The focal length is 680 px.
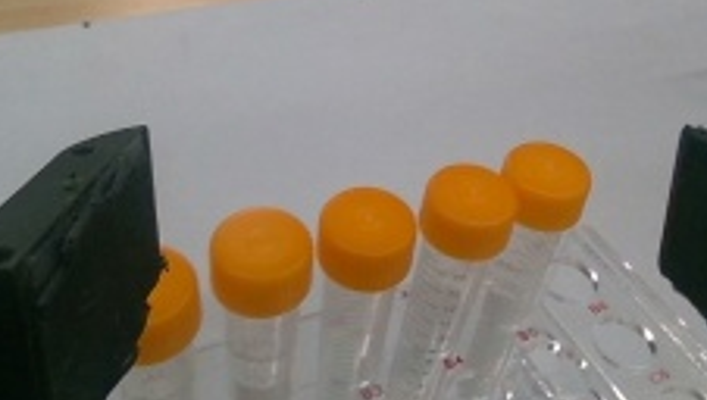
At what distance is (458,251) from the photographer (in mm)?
151

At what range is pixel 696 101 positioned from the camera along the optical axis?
41.1 cm

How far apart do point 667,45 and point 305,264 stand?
411 mm

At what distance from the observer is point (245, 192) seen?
319 mm

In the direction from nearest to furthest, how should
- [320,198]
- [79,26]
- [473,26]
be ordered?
1. [320,198]
2. [79,26]
3. [473,26]

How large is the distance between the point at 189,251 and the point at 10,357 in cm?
22.8

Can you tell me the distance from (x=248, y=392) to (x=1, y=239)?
97 millimetres

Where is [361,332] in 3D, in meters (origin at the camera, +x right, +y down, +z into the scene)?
(0.002, 0.030, 0.156)

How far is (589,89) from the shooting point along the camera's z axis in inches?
16.14

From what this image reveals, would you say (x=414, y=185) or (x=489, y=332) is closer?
(x=489, y=332)

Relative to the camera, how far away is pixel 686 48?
457mm

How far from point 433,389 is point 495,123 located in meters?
0.228

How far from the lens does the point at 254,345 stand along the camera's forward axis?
0.467 feet

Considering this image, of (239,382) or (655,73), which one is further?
(655,73)

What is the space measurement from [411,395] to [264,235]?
0.065 m

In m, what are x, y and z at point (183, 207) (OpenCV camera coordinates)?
(-0.077, 0.003, 0.307)

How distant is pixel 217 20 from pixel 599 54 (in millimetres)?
249

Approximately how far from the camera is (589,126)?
382 millimetres

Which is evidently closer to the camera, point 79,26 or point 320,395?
point 320,395

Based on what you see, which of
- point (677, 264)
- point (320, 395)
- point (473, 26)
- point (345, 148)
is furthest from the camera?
point (473, 26)

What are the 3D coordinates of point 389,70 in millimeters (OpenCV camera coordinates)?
(22, -78, 405)

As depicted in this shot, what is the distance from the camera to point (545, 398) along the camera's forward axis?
17.8cm

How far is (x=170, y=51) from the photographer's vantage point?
1.304 feet
